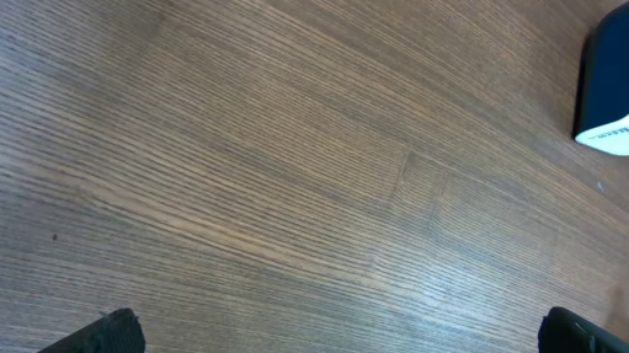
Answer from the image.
What is the distance between the camera and pixel [102, 10]? Answer in m. Return JSON.
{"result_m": 0.200}
For this image, is pixel [142, 118] less than 0.5 m away from the camera? Return JSON.
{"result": true}
Okay, pixel [456, 345] versus pixel [224, 325]: which one's closer to the camera? Return JSON.
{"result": "pixel [224, 325]"}
What's the distance to pixel [325, 229] from the camera position? Answer in m. Return JSON.
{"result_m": 0.241}
Tell me the distance between pixel [456, 345] and pixel [403, 108]. Answer in m. Return JSON.
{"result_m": 0.173}
Roughly how far is pixel [102, 10] from pixel [325, 229] in the actual scene? Answer in m. Return JSON.
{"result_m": 0.160}
Length of the straight line joining pixel [224, 325] and pixel [142, 118]? Answer in m. Return JSON.
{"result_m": 0.115}
